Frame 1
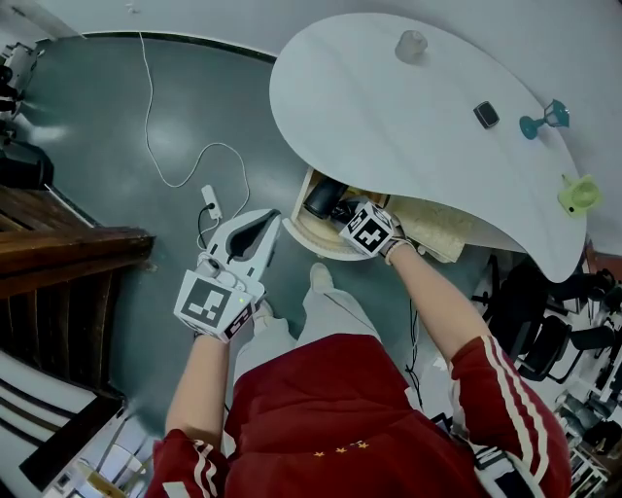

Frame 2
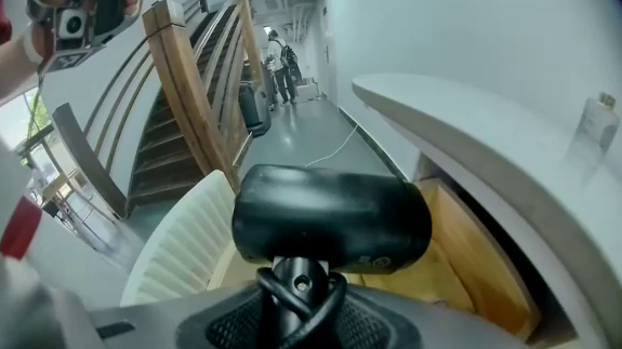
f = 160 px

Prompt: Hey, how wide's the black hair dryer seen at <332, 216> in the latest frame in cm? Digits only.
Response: 5.8

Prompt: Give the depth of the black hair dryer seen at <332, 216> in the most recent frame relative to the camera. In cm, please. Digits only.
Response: 8.7

